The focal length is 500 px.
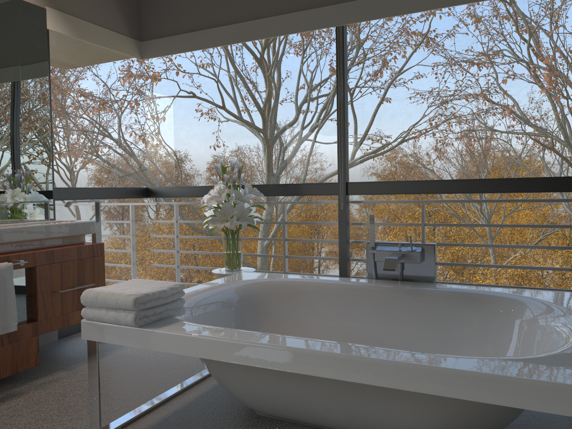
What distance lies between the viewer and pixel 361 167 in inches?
207

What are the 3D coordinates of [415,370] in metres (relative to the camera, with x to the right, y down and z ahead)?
(0.39, 0.48, 1.47)

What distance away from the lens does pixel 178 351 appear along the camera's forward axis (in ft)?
6.09

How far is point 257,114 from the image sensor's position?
19.8 feet

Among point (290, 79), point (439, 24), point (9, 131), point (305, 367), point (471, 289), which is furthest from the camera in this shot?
point (290, 79)

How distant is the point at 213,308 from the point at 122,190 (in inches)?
74.3

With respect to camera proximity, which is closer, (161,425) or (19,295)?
(161,425)

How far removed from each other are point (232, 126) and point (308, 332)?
3961 millimetres

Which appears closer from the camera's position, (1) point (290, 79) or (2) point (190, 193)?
(2) point (190, 193)

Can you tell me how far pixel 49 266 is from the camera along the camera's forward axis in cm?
290

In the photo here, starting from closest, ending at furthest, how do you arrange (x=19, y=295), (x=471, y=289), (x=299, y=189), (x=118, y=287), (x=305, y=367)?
(x=305, y=367)
(x=118, y=287)
(x=471, y=289)
(x=19, y=295)
(x=299, y=189)

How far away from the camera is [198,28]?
158 inches

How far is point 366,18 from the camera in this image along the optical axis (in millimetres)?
3390

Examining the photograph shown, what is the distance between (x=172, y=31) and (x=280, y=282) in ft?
8.01

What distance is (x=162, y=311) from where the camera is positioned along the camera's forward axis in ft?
6.72

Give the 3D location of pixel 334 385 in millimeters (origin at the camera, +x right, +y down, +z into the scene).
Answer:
(180, 655, 1847)

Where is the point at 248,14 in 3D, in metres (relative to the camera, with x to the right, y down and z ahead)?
(-0.29, -1.50, 3.80)

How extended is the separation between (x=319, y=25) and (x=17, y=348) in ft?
9.23

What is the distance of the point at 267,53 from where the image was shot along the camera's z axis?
16233 mm

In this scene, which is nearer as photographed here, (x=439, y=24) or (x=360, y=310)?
(x=360, y=310)

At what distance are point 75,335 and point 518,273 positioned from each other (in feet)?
111

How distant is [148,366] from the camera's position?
2949mm

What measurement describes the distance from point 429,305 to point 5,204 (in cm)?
264
